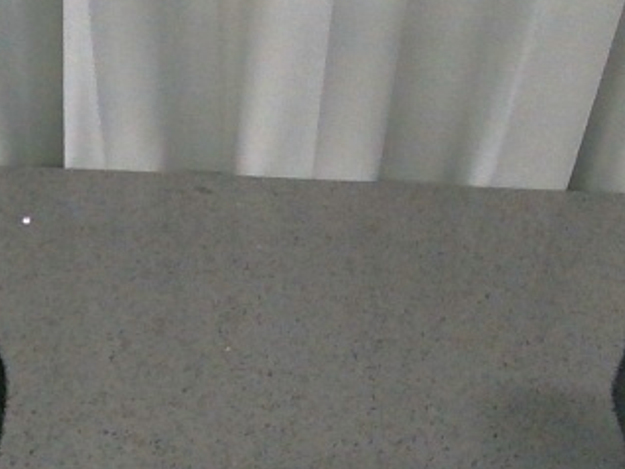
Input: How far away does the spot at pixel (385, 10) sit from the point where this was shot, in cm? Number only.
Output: 59.6
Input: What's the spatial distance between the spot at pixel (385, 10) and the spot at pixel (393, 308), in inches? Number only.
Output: 8.9
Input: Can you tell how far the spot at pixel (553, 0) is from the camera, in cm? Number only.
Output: 58.5
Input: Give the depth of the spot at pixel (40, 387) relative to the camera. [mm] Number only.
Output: 448
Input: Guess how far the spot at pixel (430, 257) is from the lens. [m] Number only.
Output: 0.599
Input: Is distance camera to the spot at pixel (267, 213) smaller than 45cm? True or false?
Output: false
